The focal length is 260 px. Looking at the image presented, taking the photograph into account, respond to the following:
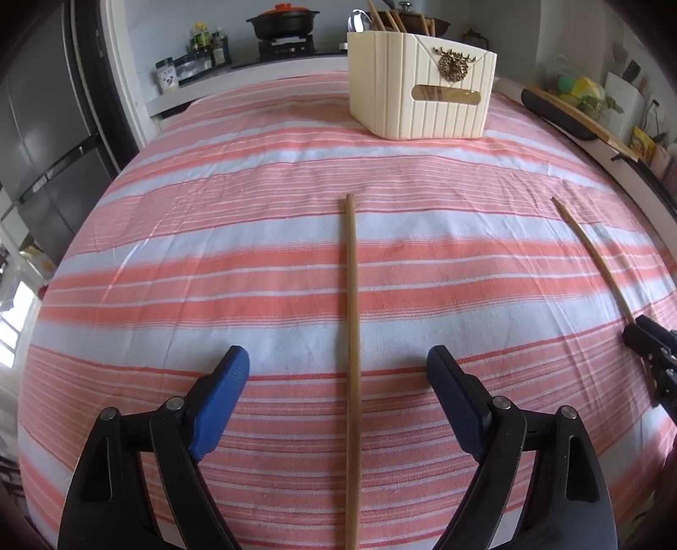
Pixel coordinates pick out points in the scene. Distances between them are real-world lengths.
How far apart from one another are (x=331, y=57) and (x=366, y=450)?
740 mm

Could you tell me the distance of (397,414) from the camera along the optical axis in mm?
101

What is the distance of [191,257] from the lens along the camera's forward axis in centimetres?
15.9

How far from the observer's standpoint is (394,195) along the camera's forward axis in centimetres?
18.9

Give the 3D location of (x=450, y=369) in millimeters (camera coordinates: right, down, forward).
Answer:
(43, 33, 87)

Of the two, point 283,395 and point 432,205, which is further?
point 432,205

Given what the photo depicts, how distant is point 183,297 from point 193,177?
0.510ft

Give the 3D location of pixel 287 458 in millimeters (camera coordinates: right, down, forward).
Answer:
(-21, 75, 90)

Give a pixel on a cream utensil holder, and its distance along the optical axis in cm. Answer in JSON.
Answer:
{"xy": [422, 84], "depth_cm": 20.2}

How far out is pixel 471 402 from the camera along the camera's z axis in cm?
6.8

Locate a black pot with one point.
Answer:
[282,24]

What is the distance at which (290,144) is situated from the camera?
24.7 centimetres

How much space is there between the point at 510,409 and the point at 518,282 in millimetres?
105

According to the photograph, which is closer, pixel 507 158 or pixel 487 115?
pixel 507 158

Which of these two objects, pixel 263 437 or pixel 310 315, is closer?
pixel 263 437

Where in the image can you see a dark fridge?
(37, 117)

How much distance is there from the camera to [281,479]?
0.275 ft

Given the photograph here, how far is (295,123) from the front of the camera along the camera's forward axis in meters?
0.286

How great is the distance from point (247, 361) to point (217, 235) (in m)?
0.100

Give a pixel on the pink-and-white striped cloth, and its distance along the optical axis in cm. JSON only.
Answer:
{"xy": [211, 237], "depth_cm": 17.0}

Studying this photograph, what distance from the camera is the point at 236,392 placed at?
94mm
